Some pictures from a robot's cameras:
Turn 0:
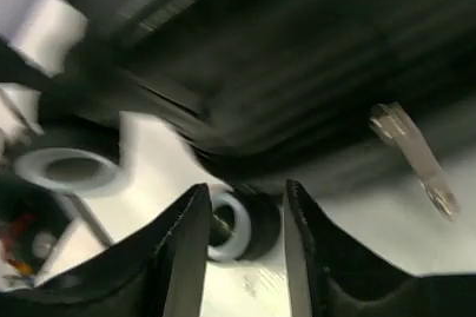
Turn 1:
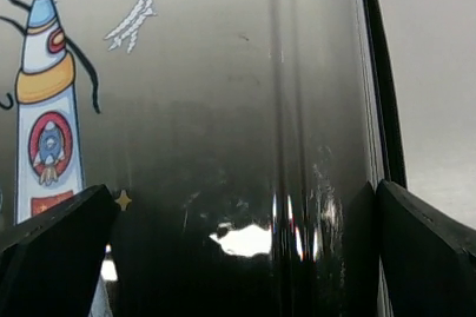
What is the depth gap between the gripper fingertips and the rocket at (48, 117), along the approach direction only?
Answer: 2.5 cm
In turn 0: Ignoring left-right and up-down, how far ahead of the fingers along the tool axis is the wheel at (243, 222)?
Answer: 7.5 cm
